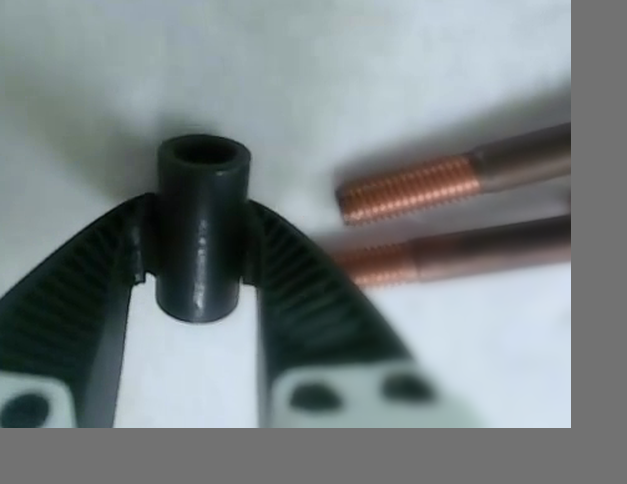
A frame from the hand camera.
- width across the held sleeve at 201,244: 2.0 centimeters
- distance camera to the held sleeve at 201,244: 12.4 centimeters
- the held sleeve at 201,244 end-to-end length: 4.4 centimeters
